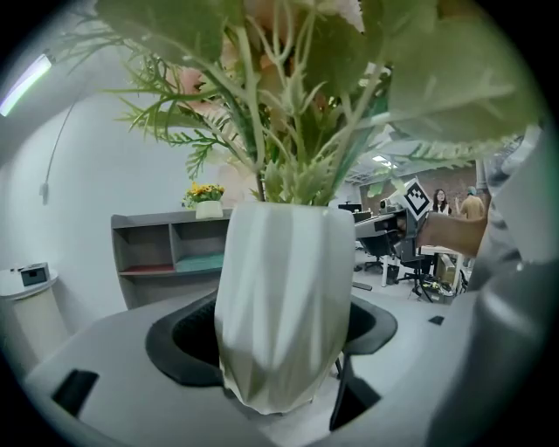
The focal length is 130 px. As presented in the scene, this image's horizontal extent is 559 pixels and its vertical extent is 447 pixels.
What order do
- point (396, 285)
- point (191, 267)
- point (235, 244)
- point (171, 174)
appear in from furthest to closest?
1. point (396, 285)
2. point (171, 174)
3. point (191, 267)
4. point (235, 244)

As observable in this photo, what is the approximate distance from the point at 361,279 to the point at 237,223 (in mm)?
2723

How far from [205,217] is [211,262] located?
0.604 ft

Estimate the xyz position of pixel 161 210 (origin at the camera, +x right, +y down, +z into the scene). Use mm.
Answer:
(-566, -59, 506)

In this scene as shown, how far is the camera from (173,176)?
533 mm

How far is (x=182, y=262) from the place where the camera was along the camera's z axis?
44.2cm

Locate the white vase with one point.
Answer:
(280,306)

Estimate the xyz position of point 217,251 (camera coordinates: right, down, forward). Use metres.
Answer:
(-0.309, 0.143, 0.611)

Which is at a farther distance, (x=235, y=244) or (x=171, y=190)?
(x=171, y=190)

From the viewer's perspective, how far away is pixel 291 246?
0.234ft

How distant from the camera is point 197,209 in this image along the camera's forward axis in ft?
1.740

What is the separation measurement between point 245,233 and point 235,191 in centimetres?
65.2

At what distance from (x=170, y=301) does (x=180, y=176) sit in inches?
24.79

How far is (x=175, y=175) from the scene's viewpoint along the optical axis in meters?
0.539

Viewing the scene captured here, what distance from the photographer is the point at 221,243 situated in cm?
62.4

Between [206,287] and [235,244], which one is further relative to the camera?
[206,287]

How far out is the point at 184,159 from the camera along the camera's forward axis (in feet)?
1.826

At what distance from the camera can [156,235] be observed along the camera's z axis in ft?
1.613
